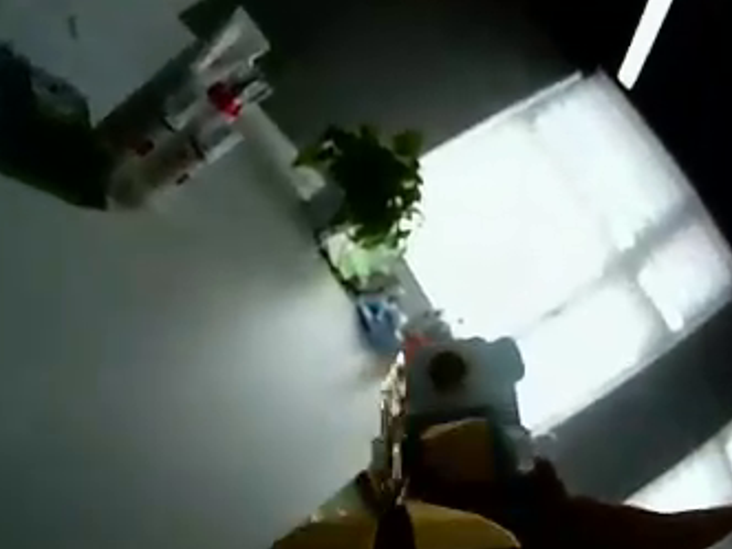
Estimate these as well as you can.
what depth is the spot at pixel column 109, row 168 at
Answer in m.
Approximately 0.35 m
Out of the dark pouch seen at column 38, row 135 and the skincare products seen at column 190, row 128, which one is the farther away?
The skincare products
What's the camera depth reading for the spot at pixel column 417, row 175 (m)?
Approximately 1.33 m
The spot at pixel column 651, row 351 and the spot at pixel column 300, row 95: which one is nearer to the camera?
The spot at pixel column 651, row 351
For this image, determine the depth of the spot at pixel column 433, row 298. Answer in m.
Approximately 2.65 m
Next, the distance between the spot at pixel column 651, row 351 and the skincare products seen at column 190, row 128. Answer in m.
Approximately 2.69 m
Under 5 m from the camera, the spot at pixel column 651, row 479? Reply YES or NO.
YES
